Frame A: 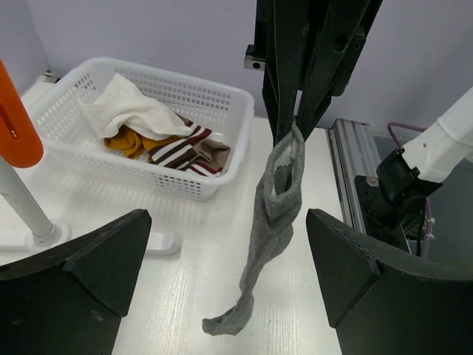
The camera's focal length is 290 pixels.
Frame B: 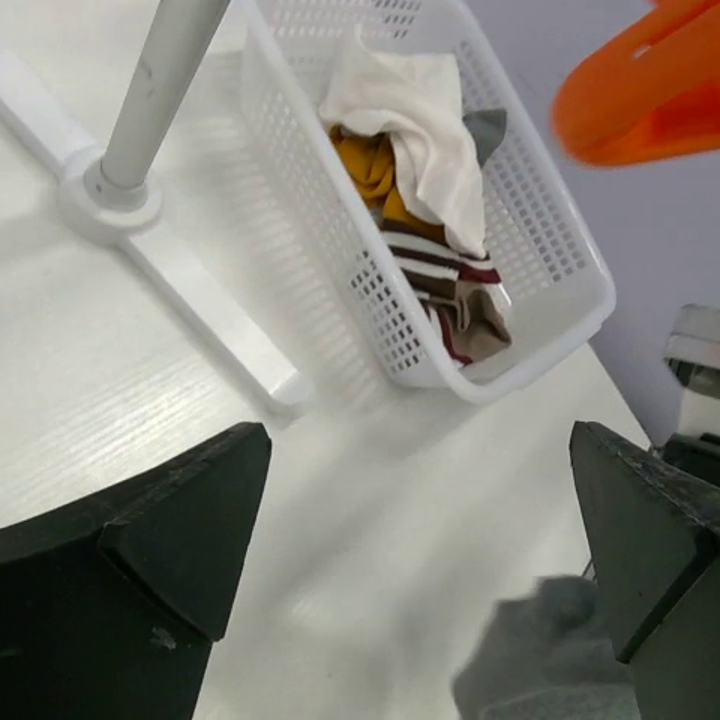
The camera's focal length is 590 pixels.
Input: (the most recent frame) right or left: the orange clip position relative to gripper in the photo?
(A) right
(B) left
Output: A
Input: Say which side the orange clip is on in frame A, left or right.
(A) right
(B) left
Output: B
